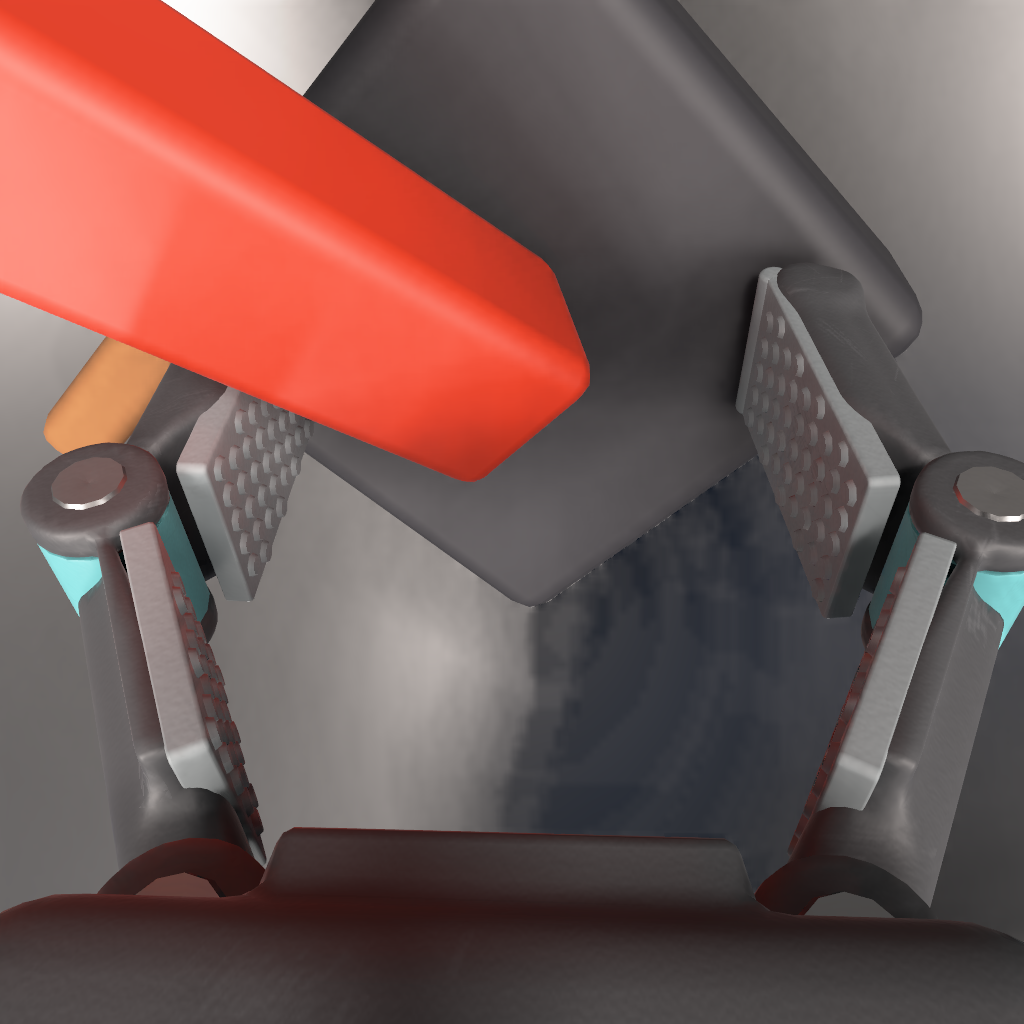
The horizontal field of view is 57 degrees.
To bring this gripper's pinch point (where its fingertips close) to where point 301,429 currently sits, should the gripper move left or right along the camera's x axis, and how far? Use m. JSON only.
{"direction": "left", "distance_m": 0.034}

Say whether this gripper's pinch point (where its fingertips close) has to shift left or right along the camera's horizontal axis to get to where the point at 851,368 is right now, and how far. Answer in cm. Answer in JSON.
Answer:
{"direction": "right", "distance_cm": 3.7}

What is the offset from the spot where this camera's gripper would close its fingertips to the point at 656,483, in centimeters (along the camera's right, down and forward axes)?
(2.1, 1.6, 2.4)

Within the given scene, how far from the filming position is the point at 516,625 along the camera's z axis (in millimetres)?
223

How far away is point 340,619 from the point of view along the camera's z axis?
0.739ft

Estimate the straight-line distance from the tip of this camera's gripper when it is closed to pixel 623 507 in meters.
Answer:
0.038

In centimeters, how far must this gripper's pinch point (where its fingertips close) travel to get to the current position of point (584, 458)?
2.6

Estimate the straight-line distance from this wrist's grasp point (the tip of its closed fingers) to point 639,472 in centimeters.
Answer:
3.2

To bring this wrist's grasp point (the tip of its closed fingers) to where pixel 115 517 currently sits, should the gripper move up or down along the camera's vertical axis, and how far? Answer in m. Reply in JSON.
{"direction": "down", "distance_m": 0.021}

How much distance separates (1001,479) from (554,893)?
0.219 feet

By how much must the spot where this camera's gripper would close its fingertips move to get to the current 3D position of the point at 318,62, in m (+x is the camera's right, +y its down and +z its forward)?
(-0.034, -0.050, 0.011)

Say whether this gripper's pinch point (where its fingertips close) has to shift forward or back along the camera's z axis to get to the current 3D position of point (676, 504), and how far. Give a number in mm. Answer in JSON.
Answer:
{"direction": "forward", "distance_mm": 28}

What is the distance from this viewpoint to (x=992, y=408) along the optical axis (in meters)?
0.178

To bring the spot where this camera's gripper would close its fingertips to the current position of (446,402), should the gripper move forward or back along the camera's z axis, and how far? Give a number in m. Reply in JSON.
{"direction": "back", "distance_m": 0.020}

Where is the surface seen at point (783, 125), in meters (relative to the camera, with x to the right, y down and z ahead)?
(0.043, -0.061, 0.148)

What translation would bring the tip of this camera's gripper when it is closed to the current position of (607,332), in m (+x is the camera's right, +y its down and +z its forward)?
(0.011, -0.007, 0.007)

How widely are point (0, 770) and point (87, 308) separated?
0.232m

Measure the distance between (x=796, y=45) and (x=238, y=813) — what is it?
5.17 inches

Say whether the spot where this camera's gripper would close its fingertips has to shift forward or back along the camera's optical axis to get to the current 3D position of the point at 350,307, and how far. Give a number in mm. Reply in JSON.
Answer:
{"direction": "back", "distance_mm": 35}

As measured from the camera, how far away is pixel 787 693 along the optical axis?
0.233 metres
